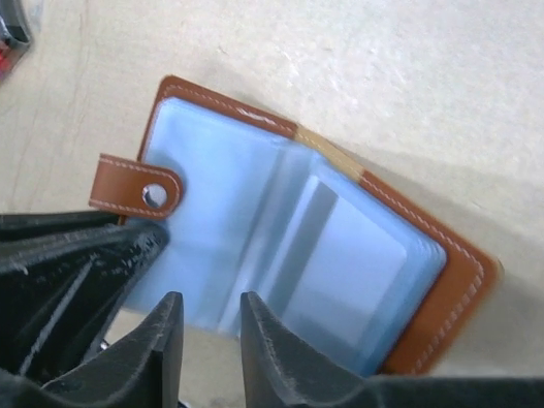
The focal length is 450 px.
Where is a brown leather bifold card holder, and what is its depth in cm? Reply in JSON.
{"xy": [293, 229], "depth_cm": 17.8}
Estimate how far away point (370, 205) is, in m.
0.156
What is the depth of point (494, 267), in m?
0.144
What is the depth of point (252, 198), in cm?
18.2
